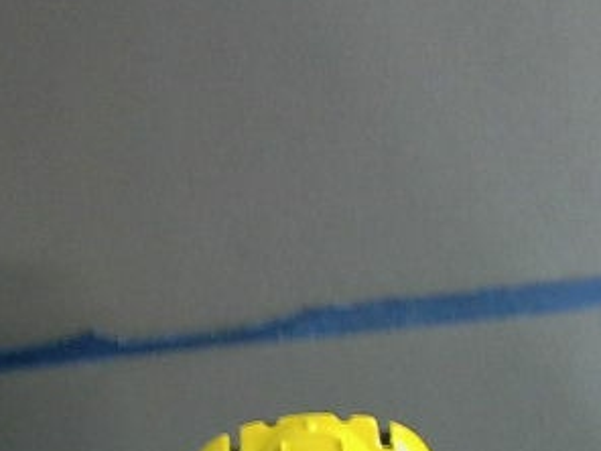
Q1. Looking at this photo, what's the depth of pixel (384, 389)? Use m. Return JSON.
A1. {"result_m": 0.276}

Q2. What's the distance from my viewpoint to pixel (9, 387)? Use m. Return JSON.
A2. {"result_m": 0.263}

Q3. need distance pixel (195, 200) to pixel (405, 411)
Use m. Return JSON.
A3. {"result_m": 0.087}

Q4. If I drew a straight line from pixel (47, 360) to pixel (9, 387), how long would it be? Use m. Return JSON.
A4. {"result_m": 0.013}

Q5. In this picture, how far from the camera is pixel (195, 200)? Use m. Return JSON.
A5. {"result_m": 0.267}

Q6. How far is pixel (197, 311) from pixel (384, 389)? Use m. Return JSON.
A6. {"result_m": 0.059}

